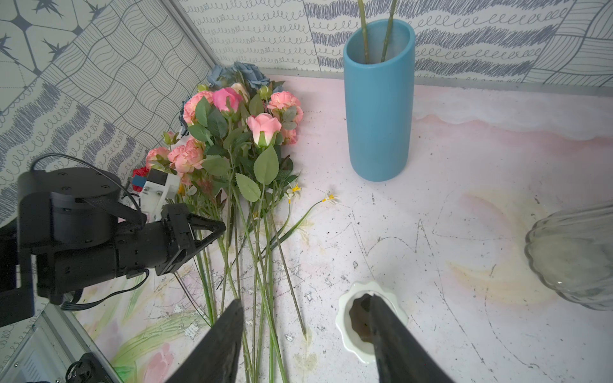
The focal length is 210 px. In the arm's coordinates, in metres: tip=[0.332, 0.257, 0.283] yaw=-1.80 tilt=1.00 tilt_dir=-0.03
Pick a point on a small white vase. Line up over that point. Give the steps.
Small white vase: at (345, 318)
Going straight down, the gripper lands at: (337, 312)
Offset right in the image ≈ 0.006 m
Offset up in the image ≈ -0.005 m
Image right, in the arm's axes = (cos(yaw), sin(yaw)) = (cos(-1.80), sin(-1.80)) = (-0.227, -0.974)
Image up, in the arm's axes = (-sin(yaw), cos(yaw)) = (0.974, -0.227)
Move = offset right · image right + offset up · image up = 0.006 · (-0.227, -0.974) + (-0.005) · (0.974, -0.227) = (-0.006, -0.005) m
Target = tip + move = (0.332, 0.257) + (-0.006, -0.005) = (0.326, 0.252) m
Length of the move = √((-0.006)² + (-0.005)²) = 0.008 m
Already lined up (within 0.02 m)? 0.008 < 0.02, so yes
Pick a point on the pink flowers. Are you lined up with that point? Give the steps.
Pink flowers: at (264, 128)
Going straight down, the gripper lands at: (337, 312)
Offset right in the image ≈ -0.124 m
Offset up in the image ≈ 0.269 m
Image right, in the arm's axes = (cos(yaw), sin(yaw)) = (cos(-1.80), sin(-1.80)) = (-0.227, -0.974)
Image up, in the arm's axes = (-sin(yaw), cos(yaw)) = (0.974, -0.227)
Move = offset right · image right + offset up · image up = -0.124 · (-0.227, -0.974) + 0.269 · (0.974, -0.227) = (0.290, 0.060) m
Target = tip + move = (0.332, 0.257) + (0.290, 0.060) = (0.622, 0.317) m
Length of the move = √(0.290² + 0.060²) = 0.296 m
Lined up (within 0.02 m)? 0.296 ≥ 0.02, so no
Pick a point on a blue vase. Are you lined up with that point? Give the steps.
Blue vase: at (377, 99)
Going straight down, the gripper lands at: (337, 312)
Offset right in the image ≈ 0.059 m
Offset up in the image ≈ 0.192 m
Image right, in the arm's axes = (cos(yaw), sin(yaw)) = (cos(-1.80), sin(-1.80)) = (-0.227, -0.974)
Image up, in the arm's axes = (-sin(yaw), cos(yaw)) = (0.974, -0.227)
Move = offset right · image right + offset up · image up = 0.059 · (-0.227, -0.974) + 0.192 · (0.974, -0.227) = (0.174, -0.101) m
Target = tip + move = (0.332, 0.257) + (0.174, -0.101) = (0.506, 0.156) m
Length of the move = √(0.174² + (-0.101)²) = 0.201 m
Lined up (within 0.02 m)? 0.201 ≥ 0.02, so no
